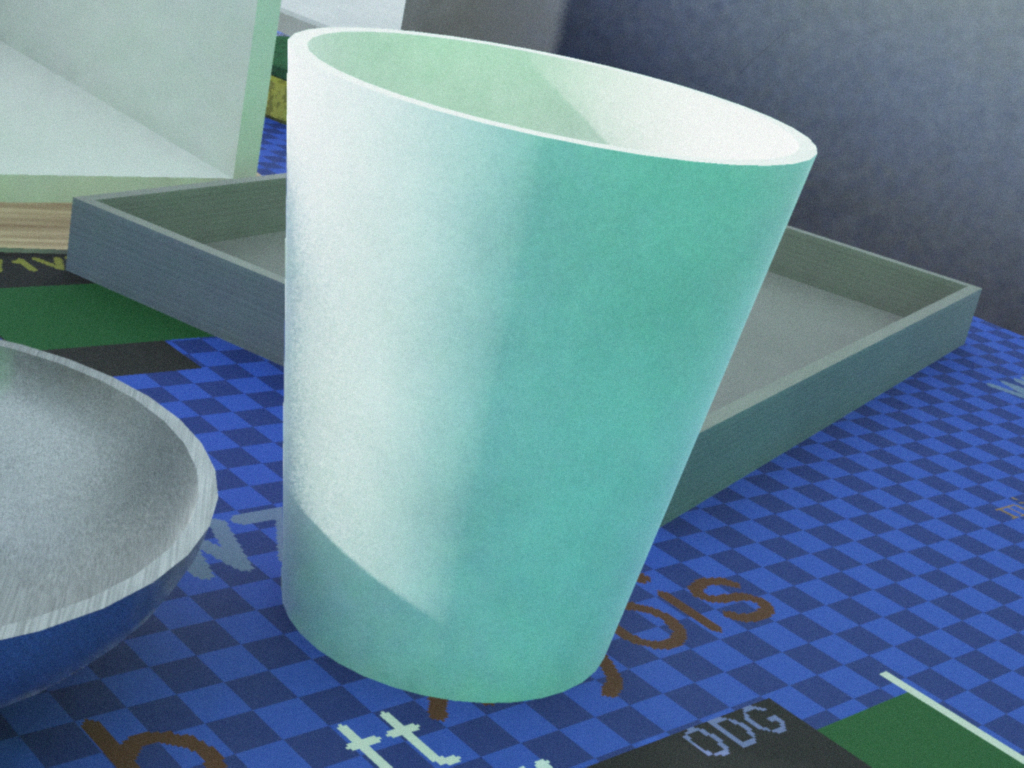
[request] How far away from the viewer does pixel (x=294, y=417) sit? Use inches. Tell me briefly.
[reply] The distance between the lens and pixel (x=294, y=417) is 9.9 inches.
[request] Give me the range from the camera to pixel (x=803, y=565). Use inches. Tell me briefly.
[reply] In camera coordinates, pixel (x=803, y=565) has a depth of 13.1 inches.
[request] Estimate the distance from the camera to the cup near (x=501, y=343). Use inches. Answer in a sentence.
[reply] Relative to the camera, the cup near (x=501, y=343) sits at a depth of 8.7 inches.
